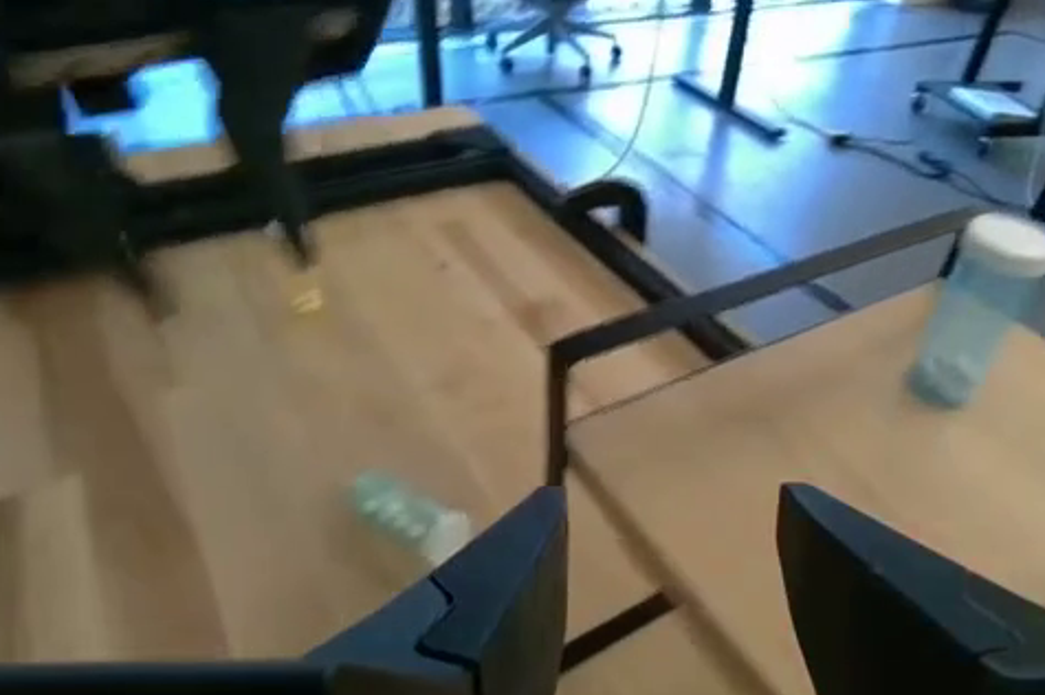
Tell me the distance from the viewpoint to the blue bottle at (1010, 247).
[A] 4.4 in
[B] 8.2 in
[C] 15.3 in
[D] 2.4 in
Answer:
[B] 8.2 in
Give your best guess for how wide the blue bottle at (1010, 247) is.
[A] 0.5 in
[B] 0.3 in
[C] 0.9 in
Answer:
[C] 0.9 in
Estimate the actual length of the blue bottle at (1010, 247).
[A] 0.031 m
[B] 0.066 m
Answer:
[B] 0.066 m
